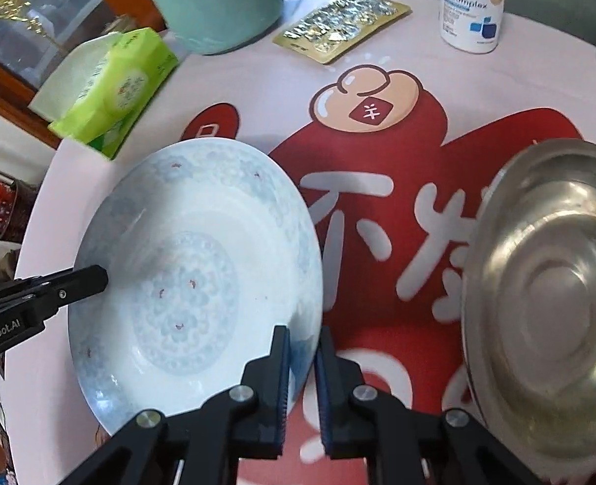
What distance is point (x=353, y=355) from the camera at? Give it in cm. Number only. 14.5
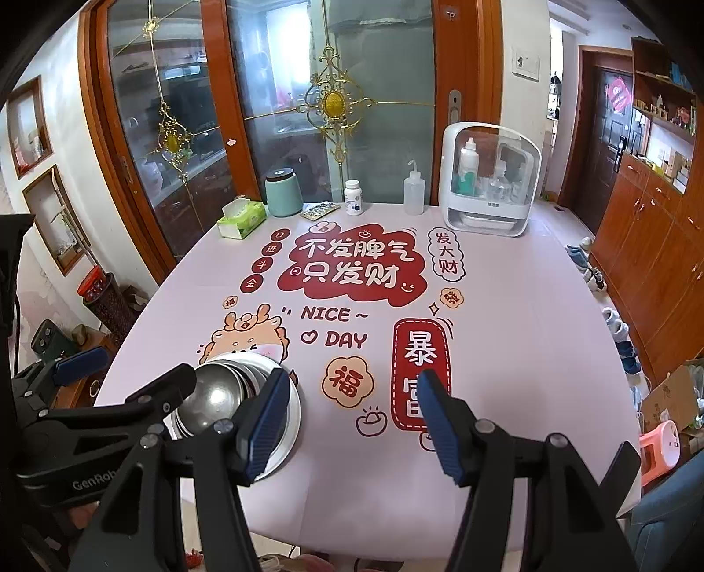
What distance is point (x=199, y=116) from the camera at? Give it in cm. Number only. 68.6
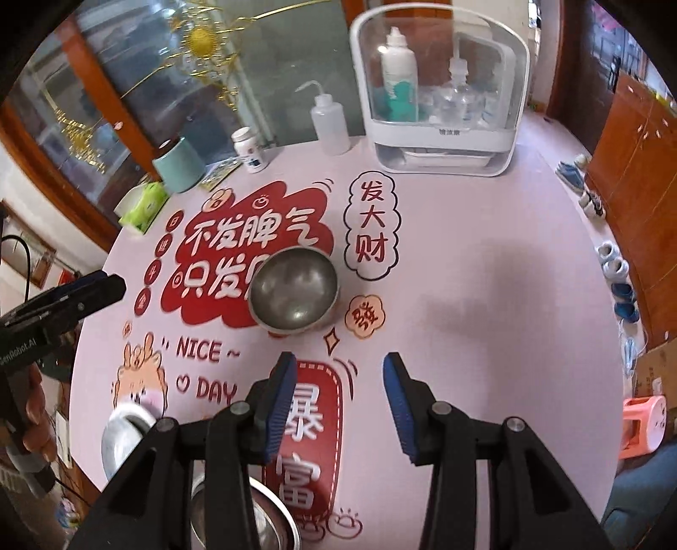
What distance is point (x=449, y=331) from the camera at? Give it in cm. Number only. 29.0
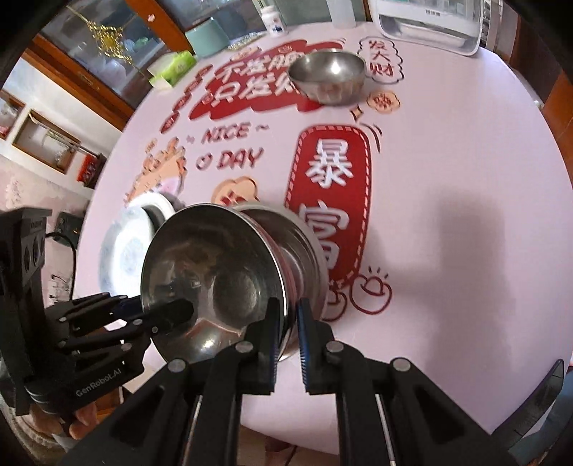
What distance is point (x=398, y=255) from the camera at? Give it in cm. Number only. 20.0
